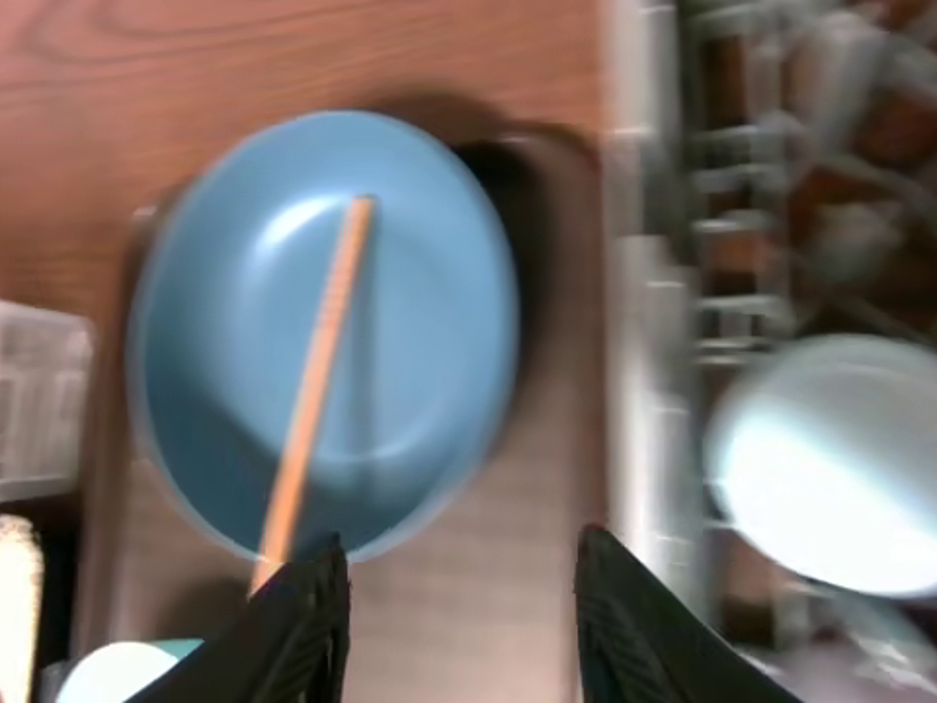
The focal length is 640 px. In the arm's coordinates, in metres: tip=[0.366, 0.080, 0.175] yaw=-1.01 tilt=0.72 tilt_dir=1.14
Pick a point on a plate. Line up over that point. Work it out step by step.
Plate: pixel (248, 313)
Spot straight below the gripper: (639, 498)
Error right in the image ≈ -0.202 m
Error up in the image ≈ 0.090 m
Image right, in the arm's axes = (cos(yaw), sin(yaw)) = (cos(-1.01), sin(-1.01)) = (0.532, -0.847)
Image up, in the arm's axes = (-sin(yaw), cos(yaw)) = (0.847, 0.532)
Move = error right * image right + error up * image up = -0.202 * (0.532, -0.847) + 0.090 * (0.847, 0.532) = (-0.031, 0.219) m
New position = tip + move = (0.366, 0.080) + (-0.031, 0.219) = (0.335, 0.299) m
Distance to move = sqrt((-0.031)^2 + 0.219^2) = 0.221 m
Lined up before the move (within 0.02 m)? 0.221 >= 0.02, so no
